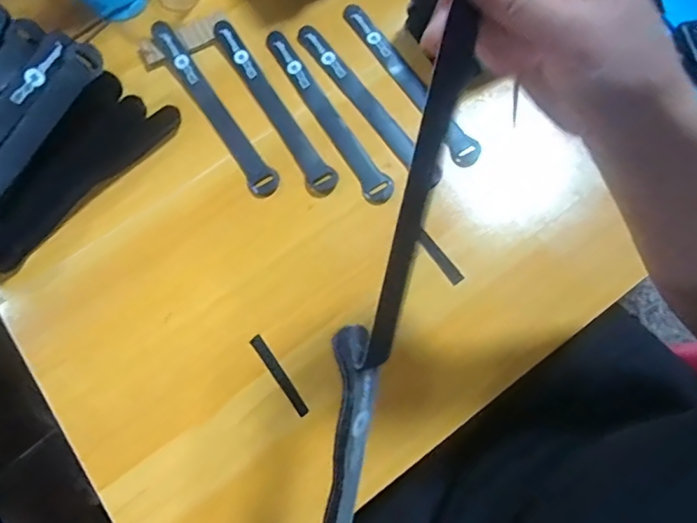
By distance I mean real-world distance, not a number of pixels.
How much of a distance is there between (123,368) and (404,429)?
0.737ft

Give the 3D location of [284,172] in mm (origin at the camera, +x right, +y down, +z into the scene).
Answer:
(-57, -79, 453)

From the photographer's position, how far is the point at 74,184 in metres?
0.454

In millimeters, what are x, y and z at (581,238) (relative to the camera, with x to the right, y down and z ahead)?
(194, -19, 426)

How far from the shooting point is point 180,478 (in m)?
0.382

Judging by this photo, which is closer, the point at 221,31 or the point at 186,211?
the point at 186,211

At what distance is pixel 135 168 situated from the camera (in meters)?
0.456

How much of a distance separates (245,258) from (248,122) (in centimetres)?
13.2

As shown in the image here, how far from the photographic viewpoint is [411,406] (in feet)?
1.310

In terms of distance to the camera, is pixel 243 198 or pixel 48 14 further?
pixel 48 14

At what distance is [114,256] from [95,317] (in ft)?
0.172

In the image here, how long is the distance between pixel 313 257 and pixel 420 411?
0.149 m

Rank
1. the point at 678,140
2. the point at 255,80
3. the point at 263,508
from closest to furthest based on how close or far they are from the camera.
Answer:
the point at 678,140, the point at 263,508, the point at 255,80

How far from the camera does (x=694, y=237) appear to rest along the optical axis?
279 millimetres

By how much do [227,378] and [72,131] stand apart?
0.846 ft

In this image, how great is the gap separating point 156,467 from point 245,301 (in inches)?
5.52

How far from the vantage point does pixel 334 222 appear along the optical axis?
1.414 ft

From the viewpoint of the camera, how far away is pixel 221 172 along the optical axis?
1.493 feet

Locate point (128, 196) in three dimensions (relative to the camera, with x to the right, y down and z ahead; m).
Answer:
(-0.192, -0.057, 0.446)

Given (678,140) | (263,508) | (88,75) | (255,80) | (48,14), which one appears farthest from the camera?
(48,14)

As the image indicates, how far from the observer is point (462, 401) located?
1.326 feet

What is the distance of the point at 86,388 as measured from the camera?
395 mm

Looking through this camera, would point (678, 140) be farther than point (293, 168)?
No
